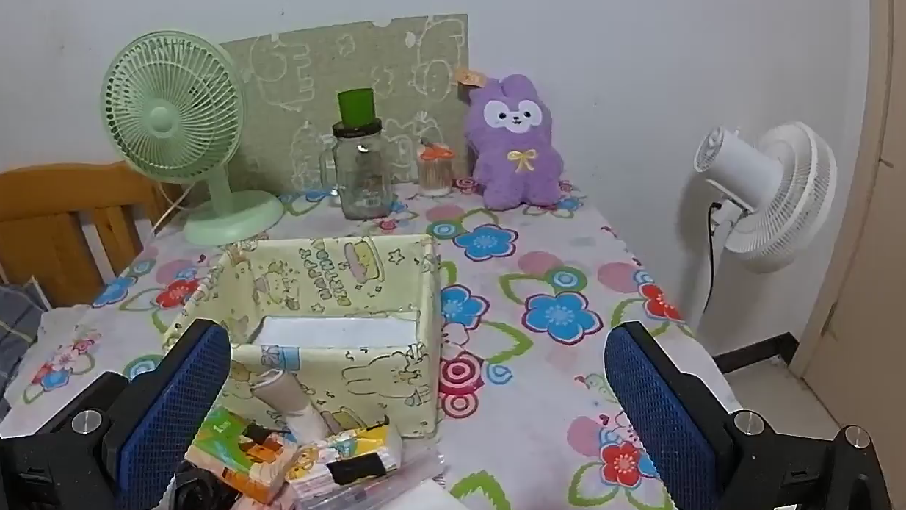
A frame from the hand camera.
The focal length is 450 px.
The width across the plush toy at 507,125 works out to 11.7cm.
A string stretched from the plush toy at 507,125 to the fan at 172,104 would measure 46.7cm.
